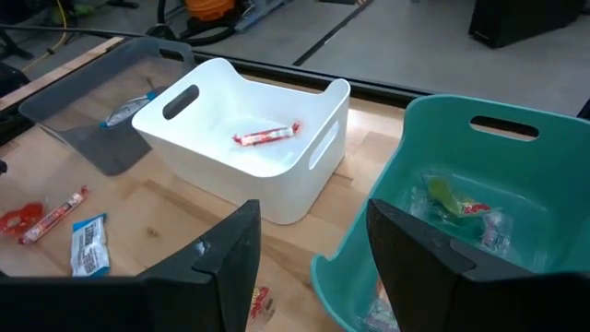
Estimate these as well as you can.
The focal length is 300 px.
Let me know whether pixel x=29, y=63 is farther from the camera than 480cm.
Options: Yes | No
No
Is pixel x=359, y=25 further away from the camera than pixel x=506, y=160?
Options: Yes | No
Yes
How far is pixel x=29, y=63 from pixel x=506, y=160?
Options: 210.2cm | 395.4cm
395.4cm
